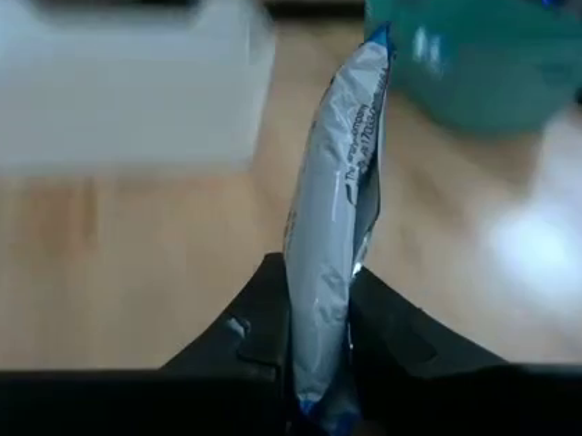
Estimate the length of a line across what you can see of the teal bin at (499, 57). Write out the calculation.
Actual size ≈ 21.0 cm
Edges: (366, 15), (575, 93)
Apparent size = √((575 − 366)² + (93 − 15)²) = 223 px
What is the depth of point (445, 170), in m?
0.334
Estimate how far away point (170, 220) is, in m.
0.262
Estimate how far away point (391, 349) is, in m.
0.066
